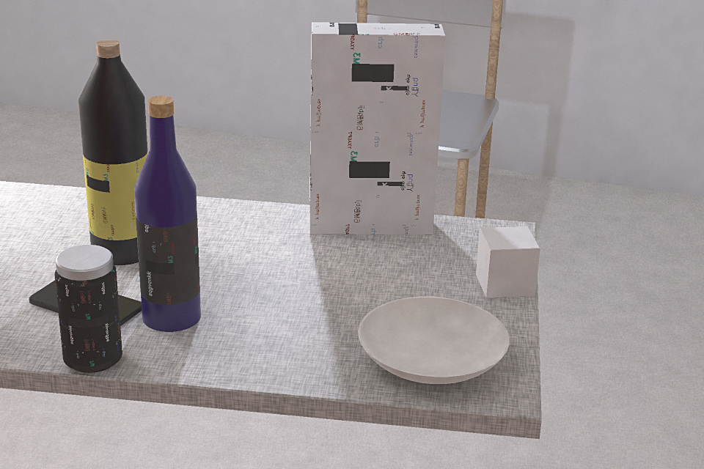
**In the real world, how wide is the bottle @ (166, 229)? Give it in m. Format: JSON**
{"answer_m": 0.07}

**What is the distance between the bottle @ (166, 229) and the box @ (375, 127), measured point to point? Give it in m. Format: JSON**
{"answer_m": 0.38}

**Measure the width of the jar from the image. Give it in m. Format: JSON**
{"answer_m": 0.07}

